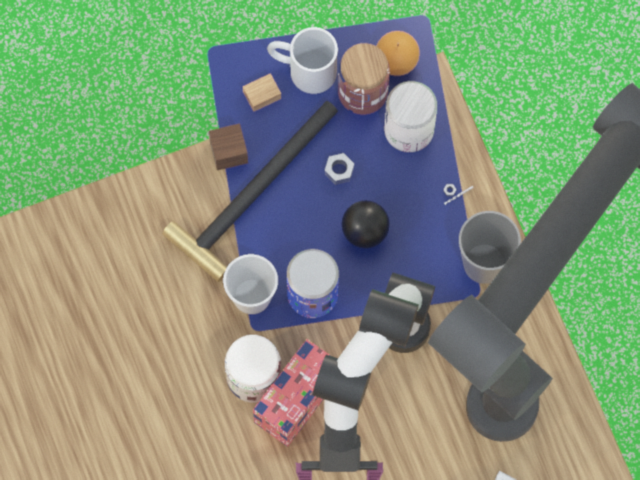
**Depth to the jar at [252, 367], please. A rough figure will do.**
3.6 m

**Say how much deeper the spot at [184, 67] sits than the cube at [228, 147]. A rough figure will do.**
0.8 m

**Estimate, in the real 3D scene, the distance from the cube at [228, 147] to the jar at [252, 367]. A rough figure will do.**
0.4 m

**Camera-to-box at [291, 395] range? A rough figure will do.**
3.6 m

**Does the spot at [276, 95] fall at a range of less than 2 m from the camera? (Y/N)**
N

**Compute the depth of the can at [312, 283] in camera coordinates. A rough figure will do.**
3.7 m

**Need to know if the spot at [597, 428] is further from the camera than the spot at [478, 124]. (Y/N)**
N

